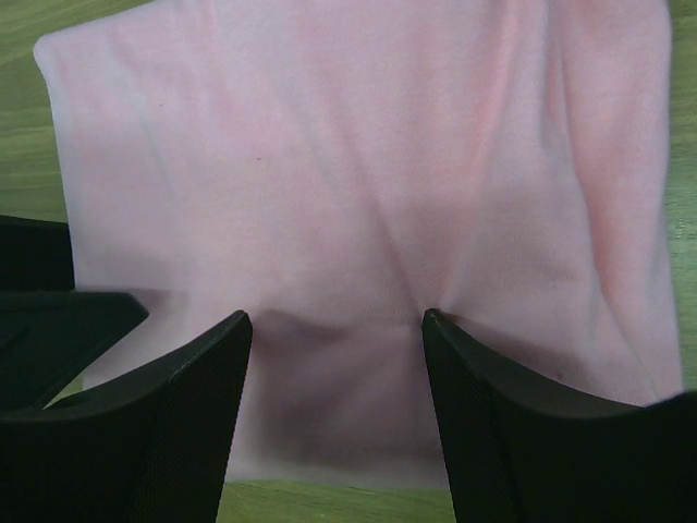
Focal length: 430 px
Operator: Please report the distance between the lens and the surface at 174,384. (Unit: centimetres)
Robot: 8.7
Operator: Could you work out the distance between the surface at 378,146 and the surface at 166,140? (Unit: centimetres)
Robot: 8.8
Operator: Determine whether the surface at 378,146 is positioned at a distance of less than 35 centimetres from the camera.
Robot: Yes.
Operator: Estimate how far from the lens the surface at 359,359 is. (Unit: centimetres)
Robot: 15.2
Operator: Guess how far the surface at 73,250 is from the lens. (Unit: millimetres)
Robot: 191
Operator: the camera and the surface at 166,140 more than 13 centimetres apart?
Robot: Yes.
